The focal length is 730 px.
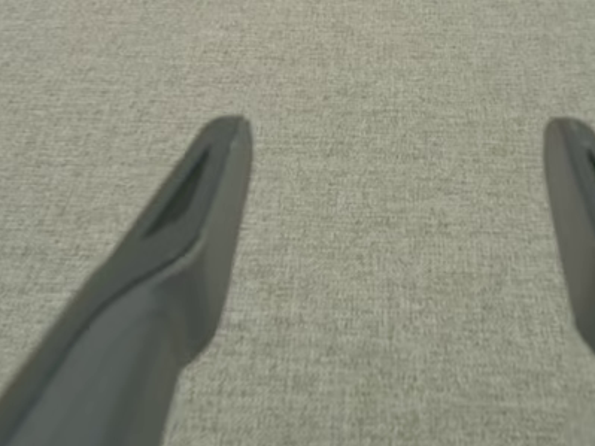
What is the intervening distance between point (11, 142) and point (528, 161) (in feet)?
0.530

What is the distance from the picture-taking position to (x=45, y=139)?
23.6 cm

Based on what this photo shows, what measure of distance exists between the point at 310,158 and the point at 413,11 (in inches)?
3.43

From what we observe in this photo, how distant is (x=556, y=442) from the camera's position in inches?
6.46

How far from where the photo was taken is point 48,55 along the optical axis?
265mm

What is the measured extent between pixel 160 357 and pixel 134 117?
17.2 cm

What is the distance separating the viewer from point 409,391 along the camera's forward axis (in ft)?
0.572

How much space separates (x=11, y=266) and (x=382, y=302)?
0.327 feet

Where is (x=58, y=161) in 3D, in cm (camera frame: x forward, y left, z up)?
(23.0, 7.2, 2.0)

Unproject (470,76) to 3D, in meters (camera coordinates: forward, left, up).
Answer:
(0.240, -0.060, 0.050)

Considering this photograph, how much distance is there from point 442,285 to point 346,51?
4.03 inches

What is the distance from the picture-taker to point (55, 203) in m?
0.219

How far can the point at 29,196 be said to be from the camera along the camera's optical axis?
221mm

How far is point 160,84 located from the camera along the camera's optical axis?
0.817 ft

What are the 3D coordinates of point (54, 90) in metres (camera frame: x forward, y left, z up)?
(0.252, 0.081, 0.046)

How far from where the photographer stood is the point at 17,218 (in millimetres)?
217

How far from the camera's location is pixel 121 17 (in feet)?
0.915

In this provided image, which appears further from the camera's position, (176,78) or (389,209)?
(176,78)

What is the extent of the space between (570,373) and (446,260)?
0.042 m
